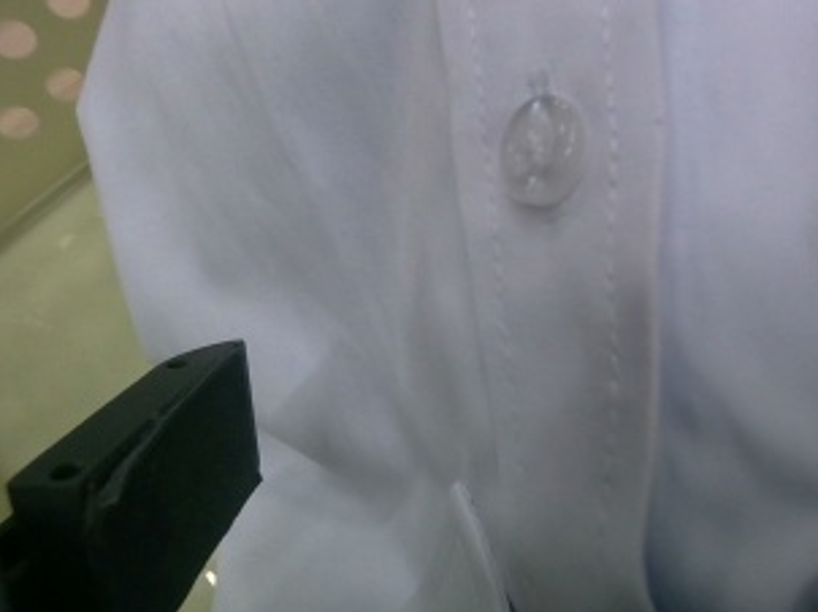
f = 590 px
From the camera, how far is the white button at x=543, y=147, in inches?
The camera sees the white button at x=543, y=147 at a depth of 2.1in.

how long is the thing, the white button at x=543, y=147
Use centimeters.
At full length, the white button at x=543, y=147 measures close to 1.1cm.

